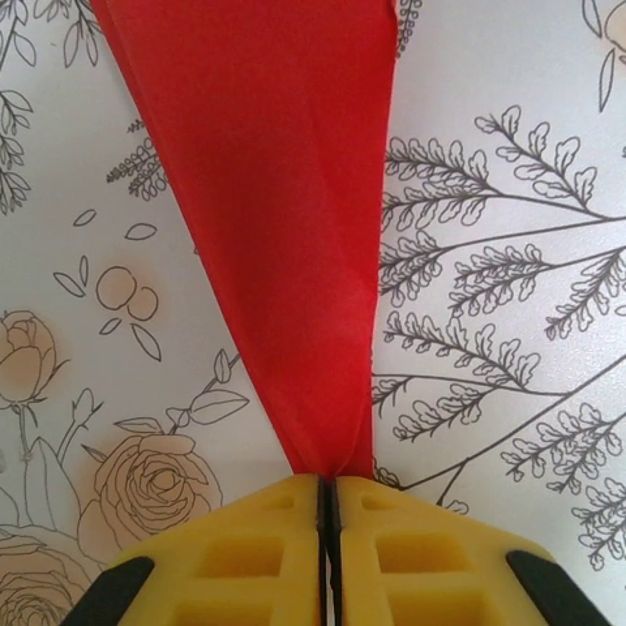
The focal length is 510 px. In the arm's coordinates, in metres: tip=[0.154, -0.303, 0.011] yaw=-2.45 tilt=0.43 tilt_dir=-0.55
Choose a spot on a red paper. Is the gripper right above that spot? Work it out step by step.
Red paper: pixel (261, 97)
Going straight down, the gripper lands at: (330, 498)
Error right in the picture: about -0.010 m
Error up in the picture: about 0.073 m
Picture right, in the arm's axes = (cos(yaw), sin(yaw)) = (cos(-2.45), sin(-2.45)) = (-0.770, -0.638)
Picture up, in the arm's axes = (-sin(yaw), cos(yaw)) = (0.638, -0.770)
Move = error right * picture right + error up * picture up = -0.010 * (-0.770, -0.638) + 0.073 * (0.638, -0.770) = (0.054, -0.050) m
Target = tip + move = (0.154, -0.303) + (0.054, -0.050) = (0.208, -0.353) m
Length of the move = sqrt(0.054^2 + (-0.050)^2) = 0.074 m
Lined up (within 0.02 m)? 0.074 >= 0.02, so no
